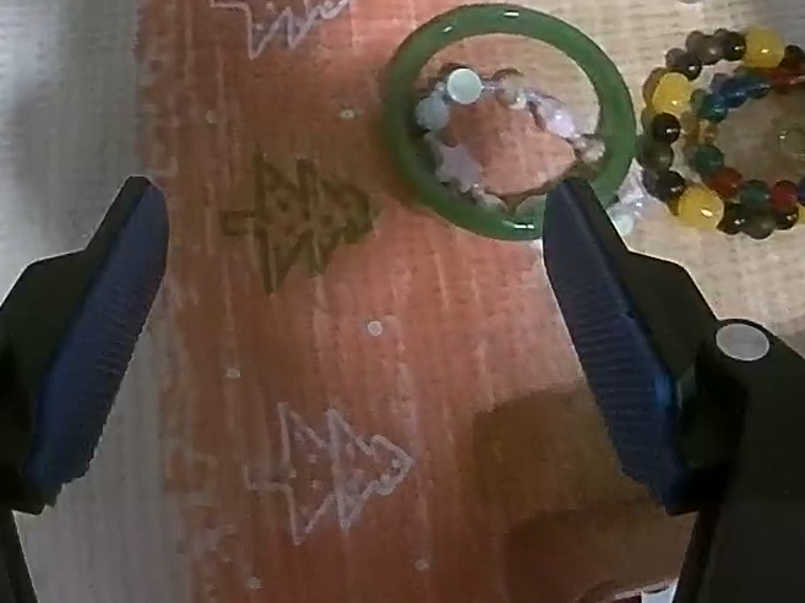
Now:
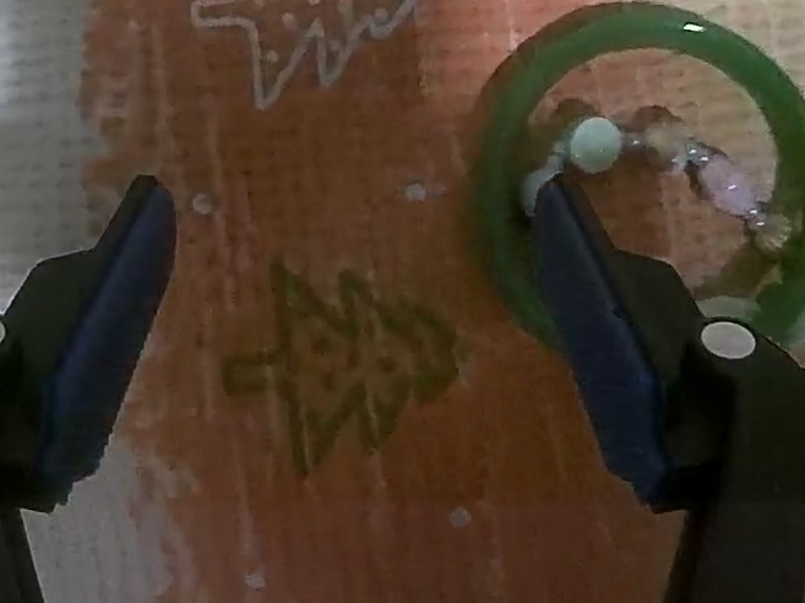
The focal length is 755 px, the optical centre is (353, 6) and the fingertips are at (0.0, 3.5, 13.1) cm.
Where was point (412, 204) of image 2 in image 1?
[345, 120]
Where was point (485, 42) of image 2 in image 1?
[395, 24]
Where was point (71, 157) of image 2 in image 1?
[128, 84]
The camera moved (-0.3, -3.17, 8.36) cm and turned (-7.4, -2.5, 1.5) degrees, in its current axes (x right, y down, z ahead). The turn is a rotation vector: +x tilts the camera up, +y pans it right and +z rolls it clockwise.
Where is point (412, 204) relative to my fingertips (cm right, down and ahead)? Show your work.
In image 1: (345, 120)
Lens distortion: small
Corrected for the turn = (345, 120) rotated by (7.4, 2.5, -1.5) degrees = (380, 21)
Shift in y = 21 - 204 = -183 px
Pixels from centre = 21 - 6 = 15 px
Depth = (focal length * move down - pixels from centre * move ahead) / shift = (755 * (-3.17) - 15 * 8.36) / (-183) = (-2393.35 - 125.4) / (-183) = -2518.75 / (-183) = 13.8 cm
Right of the camera = (x - centre x) * depth / focal length = (412 - 353) * 13.8 / 755 = 1.1 cm
Down from the camera = (y - centre y) * depth / focal length = (204 - 6) * 13.8 / 755 = 3.6 cm
From the fingertips = (right, down, depth) - fingertips = (1.1, 3.6, 13.8) - (0.0, 3.5, 13.1) = (1.1, 0.1, 0.7) cm
Between the fingers? maybe
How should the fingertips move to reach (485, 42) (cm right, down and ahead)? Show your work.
In image 1: (395, 24)
Lens distortion: small
Corrected for the turn = (395, 24) rotated by (7.4, 2.5, -1.5) degrees = (428, -75)
Shift in y = -75 - 42 = -117 px
Pixels from centre = -75 - 6 = -81 px
Depth = (focal length * move down - pixels from centre * move ahead) / shift = (755 * (-3.17) - (-81) * 8.36) / (-117) = (-2393.35 - (-677.16)) / (-117) = -1716.19 / (-117) = 14.7 cm
Right of the camera = (x - centre x) * depth / focal length = (485 - 353) * 14.7 / 755 = 2.6 cm
Down from the camera = (y - centre y) * depth / focal length = (42 - 6) * 14.7 / 755 = 0.7 cm
From the fingertips = (right, down, depth) - fingertips = (2.6, 0.7, 14.7) - (0.0, 3.5, 13.1) = (2.6, -2.8, 1.6) cm
Between the fingers? no
